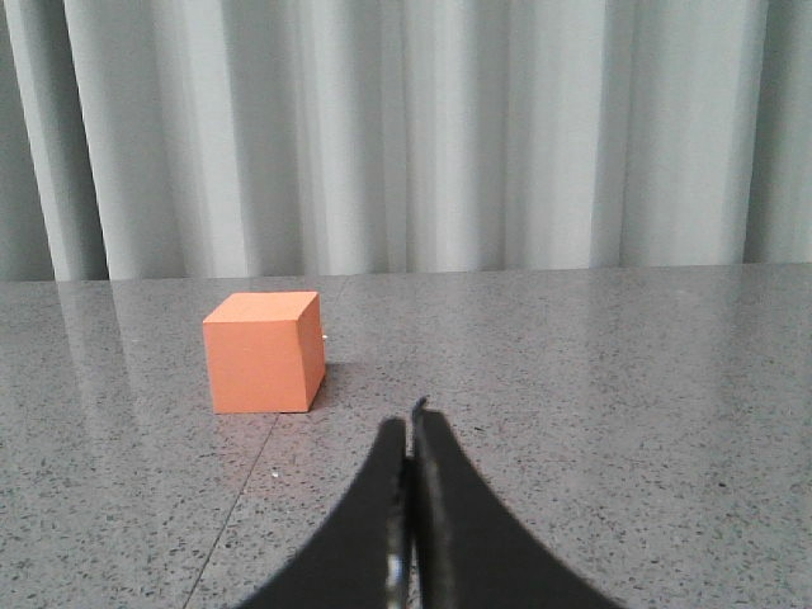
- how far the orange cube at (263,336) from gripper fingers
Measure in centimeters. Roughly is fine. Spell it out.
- twenty-eight centimetres
